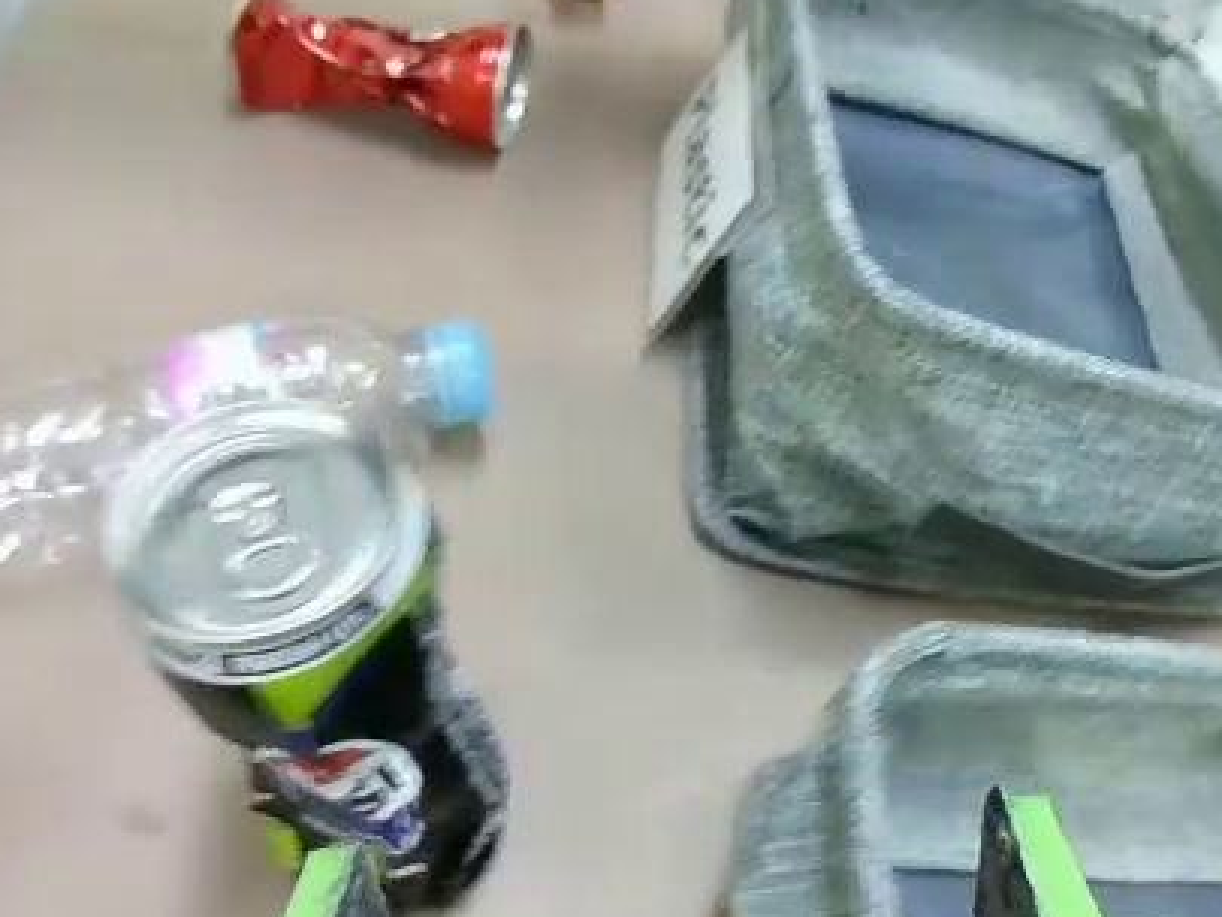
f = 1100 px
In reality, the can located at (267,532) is 4.6 cm wide.
